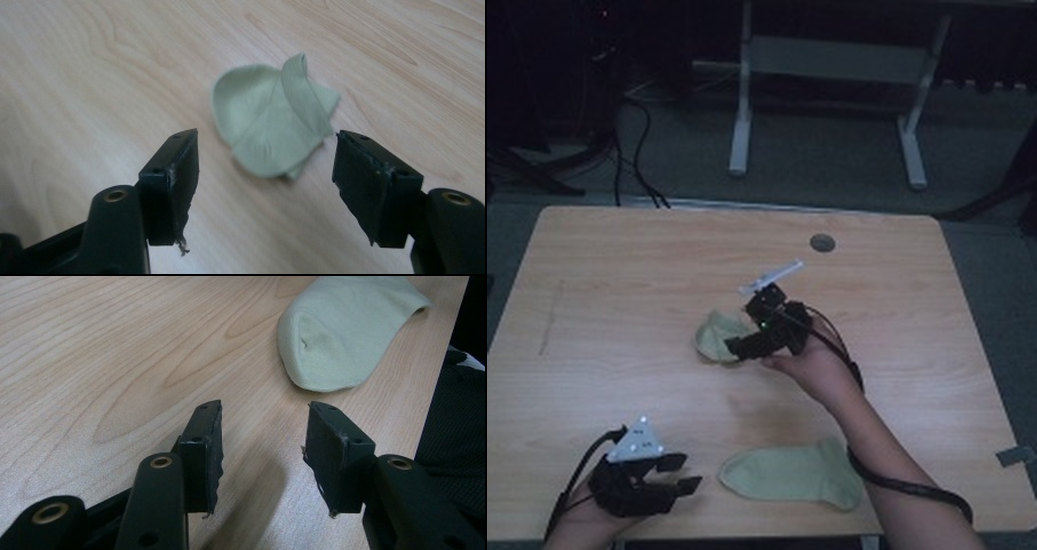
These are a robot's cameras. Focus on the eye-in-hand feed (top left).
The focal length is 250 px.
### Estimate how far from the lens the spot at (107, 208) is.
Roughly 6.2 cm from the viewpoint.

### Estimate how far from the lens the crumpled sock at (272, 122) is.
Roughly 18.8 cm from the viewpoint.

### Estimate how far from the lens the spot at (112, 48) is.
Roughly 23.4 cm from the viewpoint.

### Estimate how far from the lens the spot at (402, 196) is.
Roughly 6.9 cm from the viewpoint.

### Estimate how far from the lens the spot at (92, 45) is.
Roughly 23.7 cm from the viewpoint.

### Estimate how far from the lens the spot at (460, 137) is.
Roughly 18.3 cm from the viewpoint.

